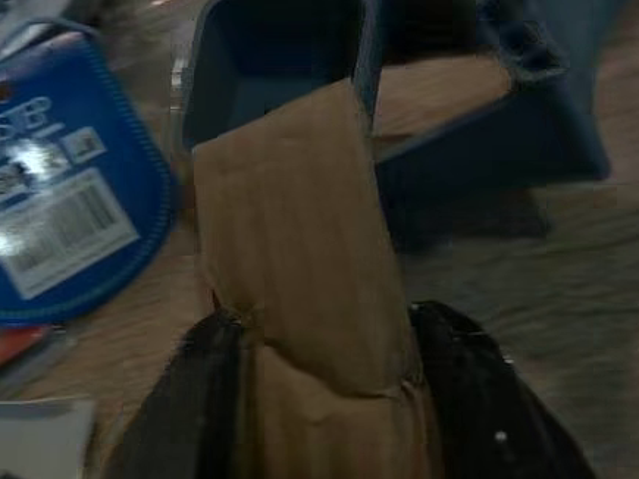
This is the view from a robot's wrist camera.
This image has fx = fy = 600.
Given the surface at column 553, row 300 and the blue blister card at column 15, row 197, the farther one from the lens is the blue blister card at column 15, row 197.
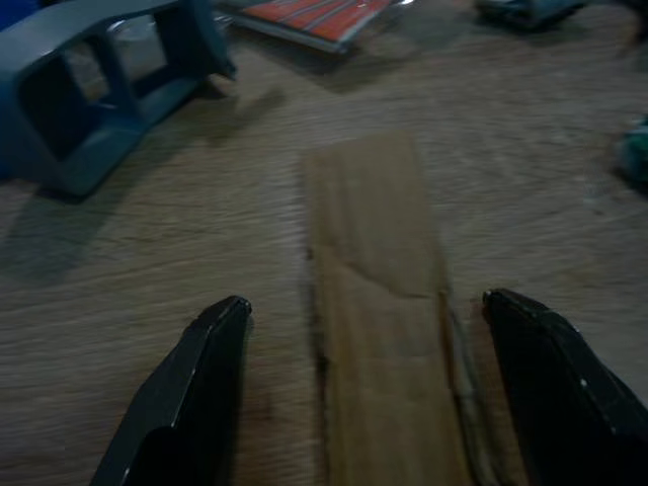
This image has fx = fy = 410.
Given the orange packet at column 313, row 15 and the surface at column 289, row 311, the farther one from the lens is the orange packet at column 313, row 15.
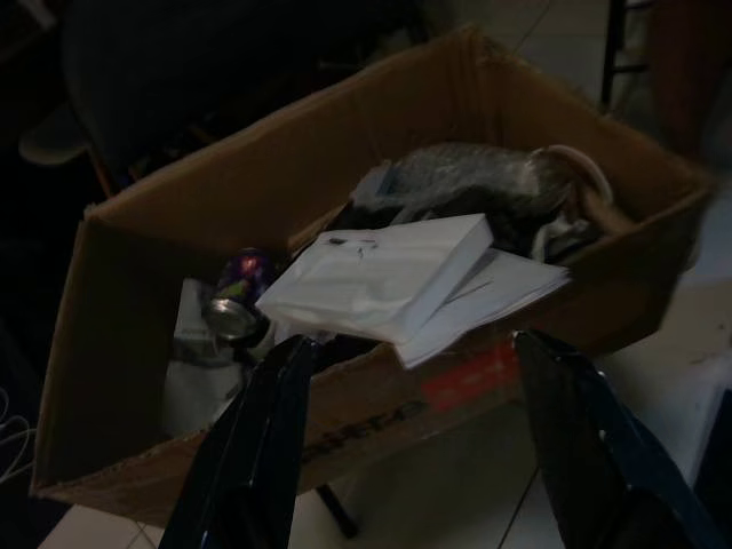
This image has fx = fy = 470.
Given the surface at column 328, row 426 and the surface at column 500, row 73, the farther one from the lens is the surface at column 500, row 73.
